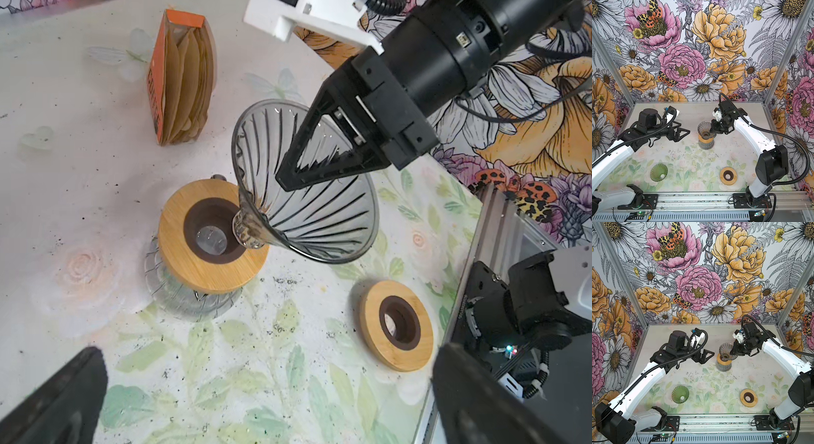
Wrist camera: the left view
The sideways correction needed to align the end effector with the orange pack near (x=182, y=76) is 107 mm left.
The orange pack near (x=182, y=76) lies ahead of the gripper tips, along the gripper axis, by 376 mm.
